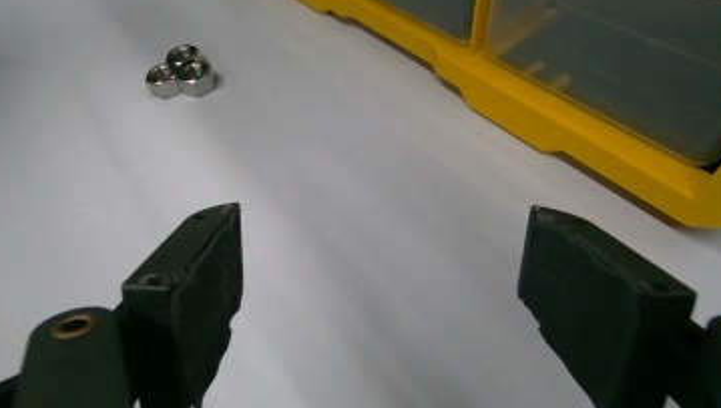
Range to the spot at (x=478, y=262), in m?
0.187 m
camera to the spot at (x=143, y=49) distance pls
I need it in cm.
31.6 cm
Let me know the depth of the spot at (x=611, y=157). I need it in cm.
19.3 cm
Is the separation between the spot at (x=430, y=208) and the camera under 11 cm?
No
